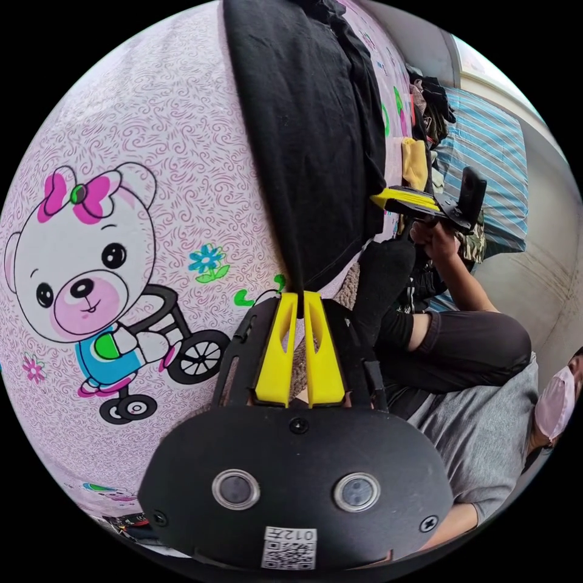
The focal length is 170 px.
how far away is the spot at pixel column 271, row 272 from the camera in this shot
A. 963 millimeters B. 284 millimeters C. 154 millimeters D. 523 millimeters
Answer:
C.
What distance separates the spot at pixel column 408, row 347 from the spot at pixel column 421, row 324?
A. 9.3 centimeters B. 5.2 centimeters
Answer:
B.
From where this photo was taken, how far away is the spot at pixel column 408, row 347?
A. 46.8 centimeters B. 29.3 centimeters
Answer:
B.
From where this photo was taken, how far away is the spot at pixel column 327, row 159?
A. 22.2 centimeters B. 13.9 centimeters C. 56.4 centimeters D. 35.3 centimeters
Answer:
B.
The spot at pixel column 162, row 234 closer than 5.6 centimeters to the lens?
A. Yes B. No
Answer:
B.
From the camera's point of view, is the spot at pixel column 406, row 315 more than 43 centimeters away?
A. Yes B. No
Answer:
B.
